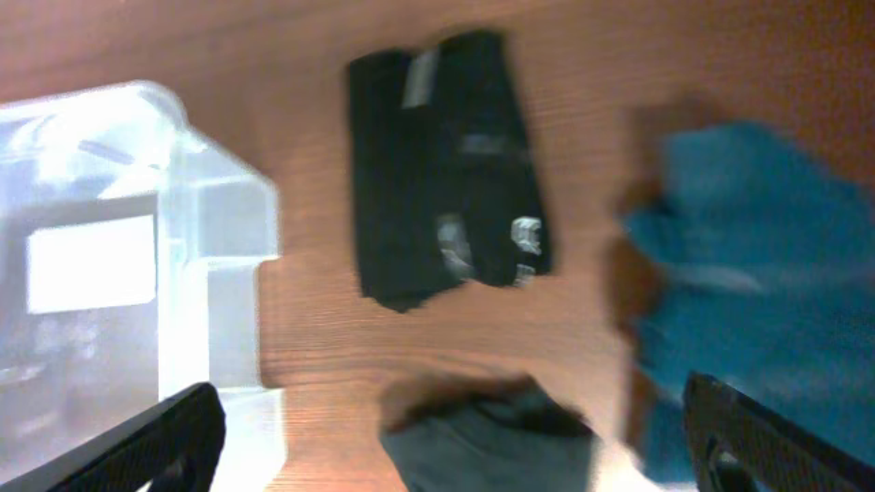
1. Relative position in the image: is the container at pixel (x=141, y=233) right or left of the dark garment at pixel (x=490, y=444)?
Left
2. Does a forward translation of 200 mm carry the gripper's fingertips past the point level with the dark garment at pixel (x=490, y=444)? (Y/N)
Y
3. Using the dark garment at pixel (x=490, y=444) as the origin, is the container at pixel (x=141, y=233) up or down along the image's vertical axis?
Up
